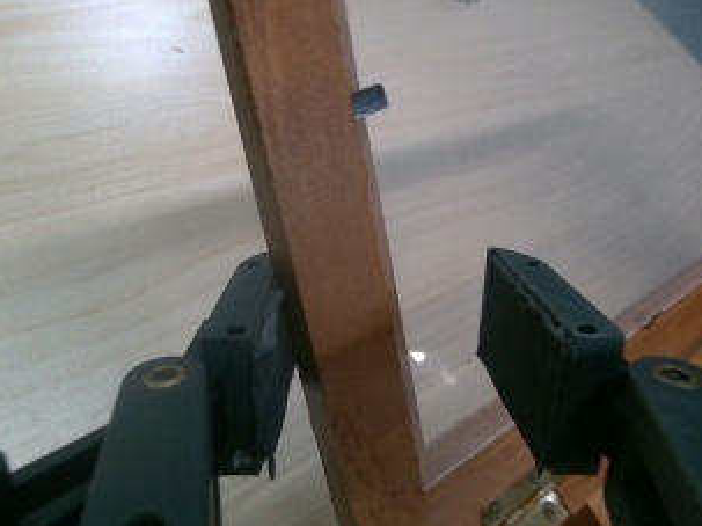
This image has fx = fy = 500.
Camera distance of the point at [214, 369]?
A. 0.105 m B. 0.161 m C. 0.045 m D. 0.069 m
D.
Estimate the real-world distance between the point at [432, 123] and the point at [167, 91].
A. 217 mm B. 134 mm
B.
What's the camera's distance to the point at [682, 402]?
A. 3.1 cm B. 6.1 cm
B.
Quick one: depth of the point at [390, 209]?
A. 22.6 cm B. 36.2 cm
A.
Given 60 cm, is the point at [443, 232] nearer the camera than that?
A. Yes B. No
A.
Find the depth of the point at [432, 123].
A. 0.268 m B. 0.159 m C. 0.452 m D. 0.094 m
A.
